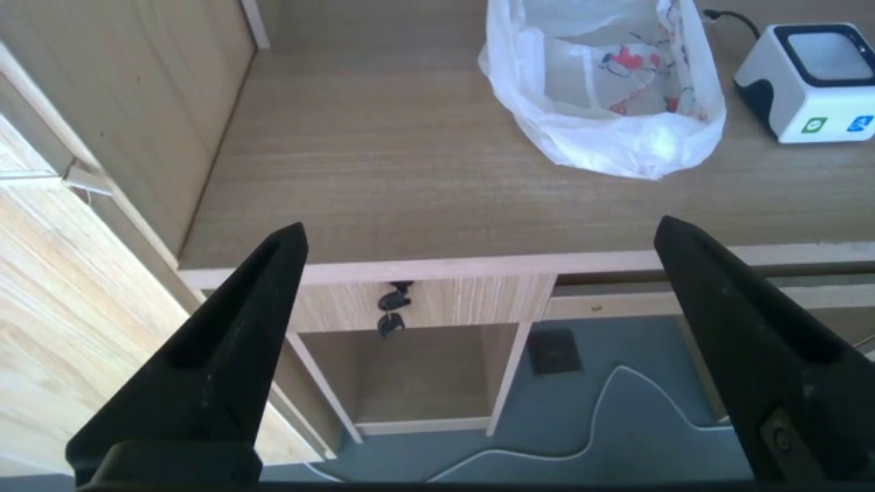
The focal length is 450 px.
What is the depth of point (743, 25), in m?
0.60
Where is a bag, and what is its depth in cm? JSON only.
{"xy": [603, 82], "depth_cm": 49.2}
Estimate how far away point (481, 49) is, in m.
0.54
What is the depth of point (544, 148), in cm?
41.2
